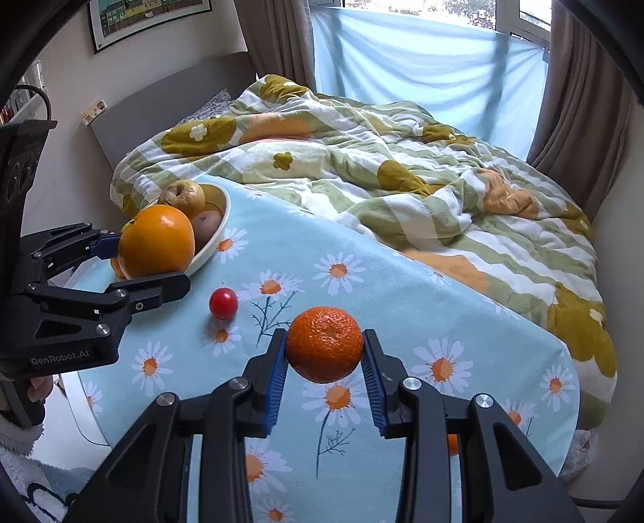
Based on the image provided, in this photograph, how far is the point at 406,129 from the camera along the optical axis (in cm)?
81.6

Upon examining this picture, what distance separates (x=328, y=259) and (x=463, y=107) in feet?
4.25

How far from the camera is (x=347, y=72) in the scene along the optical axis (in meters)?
1.11

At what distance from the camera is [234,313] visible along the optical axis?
0.25 metres

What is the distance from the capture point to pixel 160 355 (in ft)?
0.73

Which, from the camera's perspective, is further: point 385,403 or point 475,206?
point 475,206

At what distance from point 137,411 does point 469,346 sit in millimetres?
356

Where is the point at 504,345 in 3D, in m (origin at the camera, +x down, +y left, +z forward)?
(0.073, -0.188, 0.198)

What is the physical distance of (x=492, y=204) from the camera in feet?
1.81

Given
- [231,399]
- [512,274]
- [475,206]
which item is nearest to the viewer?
[231,399]

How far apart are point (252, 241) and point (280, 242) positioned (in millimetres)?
38

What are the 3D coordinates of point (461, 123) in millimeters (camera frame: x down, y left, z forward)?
(-812, -741, 986)

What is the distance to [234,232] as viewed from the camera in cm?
31.8

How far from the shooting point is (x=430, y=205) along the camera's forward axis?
0.48m

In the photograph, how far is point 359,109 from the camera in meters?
0.83

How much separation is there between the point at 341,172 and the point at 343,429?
25.52 inches

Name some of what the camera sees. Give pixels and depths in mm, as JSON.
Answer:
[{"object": "small round red cherry tomato", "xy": [223, 303], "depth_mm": 229}]

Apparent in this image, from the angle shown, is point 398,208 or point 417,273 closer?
point 417,273
